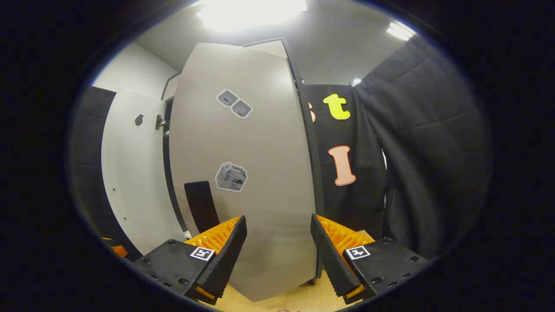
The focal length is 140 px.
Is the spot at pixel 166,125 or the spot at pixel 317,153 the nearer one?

the spot at pixel 317,153

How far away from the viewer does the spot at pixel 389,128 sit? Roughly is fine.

about 0.65 metres

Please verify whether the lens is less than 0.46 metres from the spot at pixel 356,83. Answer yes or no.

no

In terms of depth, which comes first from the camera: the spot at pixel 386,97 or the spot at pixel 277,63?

the spot at pixel 277,63

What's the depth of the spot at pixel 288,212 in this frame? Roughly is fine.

about 0.27 metres

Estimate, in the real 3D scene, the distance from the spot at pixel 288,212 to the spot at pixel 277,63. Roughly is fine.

about 0.41 metres

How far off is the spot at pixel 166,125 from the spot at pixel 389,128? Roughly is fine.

about 1.16 metres

